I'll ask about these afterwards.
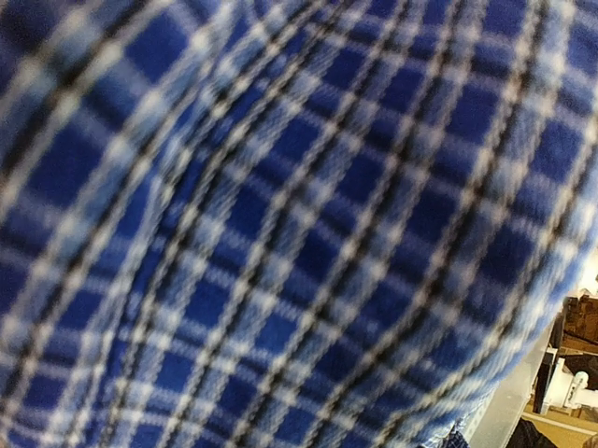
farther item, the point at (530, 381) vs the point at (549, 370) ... The point at (549, 370)
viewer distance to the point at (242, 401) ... 6.4cm
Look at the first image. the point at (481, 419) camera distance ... 26.0cm
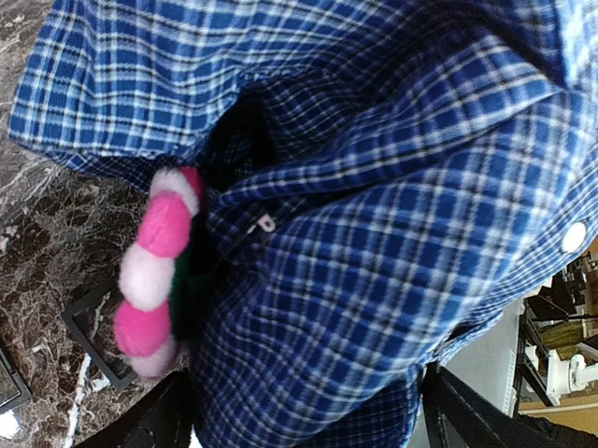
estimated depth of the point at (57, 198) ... 21.1cm
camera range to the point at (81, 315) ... 19.4cm
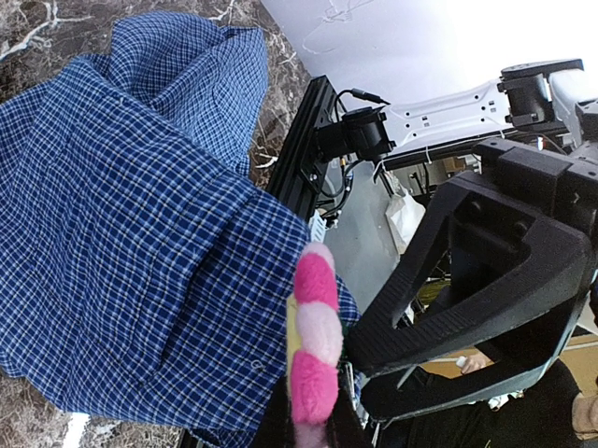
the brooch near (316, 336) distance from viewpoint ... 6.8cm
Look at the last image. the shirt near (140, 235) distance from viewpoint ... 14.9cm
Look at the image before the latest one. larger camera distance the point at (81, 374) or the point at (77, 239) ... The point at (77, 239)
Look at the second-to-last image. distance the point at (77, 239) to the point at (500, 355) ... 75.7cm
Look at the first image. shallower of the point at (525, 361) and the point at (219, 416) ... The point at (219, 416)
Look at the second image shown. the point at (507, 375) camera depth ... 55.9cm
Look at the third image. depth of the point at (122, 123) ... 15.5cm
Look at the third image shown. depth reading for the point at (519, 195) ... 10.5cm
